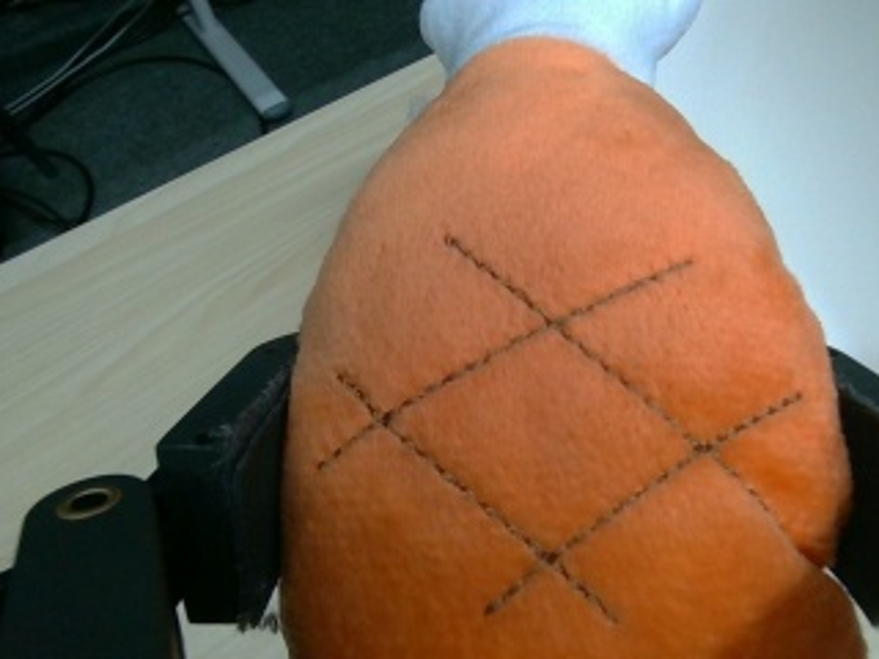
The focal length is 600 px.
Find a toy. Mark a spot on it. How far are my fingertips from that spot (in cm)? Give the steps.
Where the fingertips would meet: pixel (537, 369), depth ≈ 11.4 cm
Toy: pixel (564, 399), depth ≈ 6.2 cm
Ahead = object depth - fingertip depth = 6.2 - 11.4 = -5.2 cm
Right of the fingertips ≈ -0.1 cm
Down from the fingertips ≈ 0.0 cm
Straight-line distance = sqrt(ahead^2 + right^2 + down^2) = sqrt((-5.2)^2 + (-0.1)^2 + 0.0^2) = 5.2 cm
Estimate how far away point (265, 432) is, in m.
0.071
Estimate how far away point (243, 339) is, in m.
0.337
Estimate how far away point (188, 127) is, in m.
1.338
